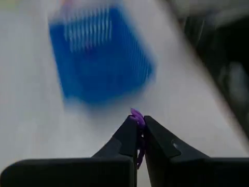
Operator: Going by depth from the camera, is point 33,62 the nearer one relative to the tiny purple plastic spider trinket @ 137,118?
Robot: No
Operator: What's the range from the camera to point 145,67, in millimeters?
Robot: 234 millimeters
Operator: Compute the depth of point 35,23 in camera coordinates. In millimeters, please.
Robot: 337 millimeters
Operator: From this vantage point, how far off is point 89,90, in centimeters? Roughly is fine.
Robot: 26 centimeters
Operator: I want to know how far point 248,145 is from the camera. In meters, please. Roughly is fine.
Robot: 0.21 meters
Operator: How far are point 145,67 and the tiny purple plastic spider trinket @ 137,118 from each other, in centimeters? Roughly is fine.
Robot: 14 centimeters
